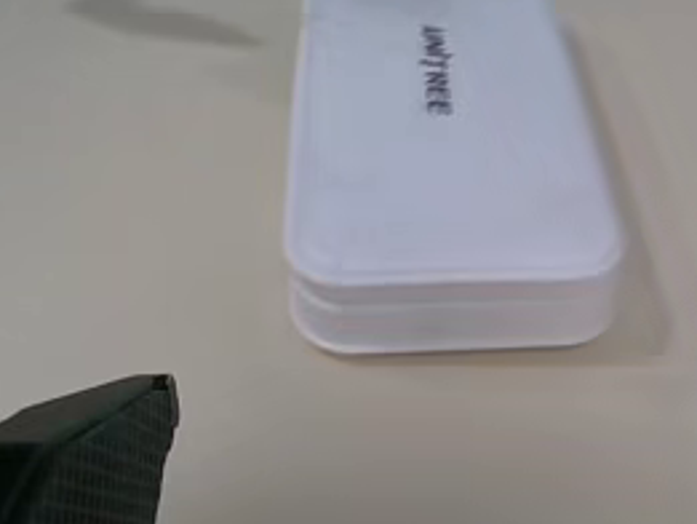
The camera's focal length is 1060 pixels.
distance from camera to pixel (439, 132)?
The depth is 9.8 inches.
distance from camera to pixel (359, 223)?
The depth is 8.7 inches.
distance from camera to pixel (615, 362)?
The depth is 8.8 inches.
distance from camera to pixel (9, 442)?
The depth is 3.1 inches.
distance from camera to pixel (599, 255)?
The depth is 8.4 inches.
